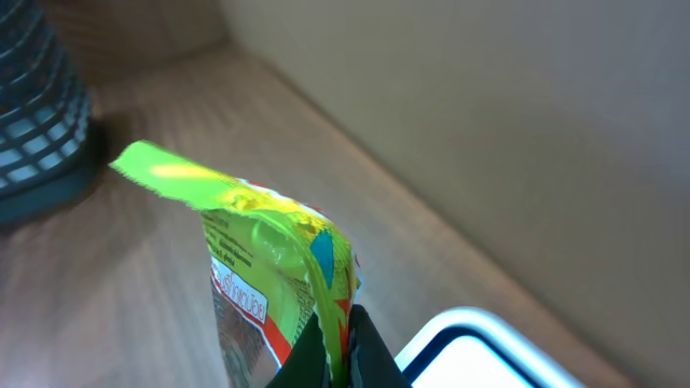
point <639, 127> camera depth: 14 cm
camera-to-point <129, 328> distance: 28 cm
shallower of point <398, 229> and point <147, 83>: point <398, 229>
point <483, 285> observed depth: 26 cm
point <348, 225> camera range: 32 cm
point <358, 373> depth: 6 cm
distance from point <639, 127> to point <129, 328>: 35 cm
true distance point <358, 373> to point <147, 83>: 69 cm
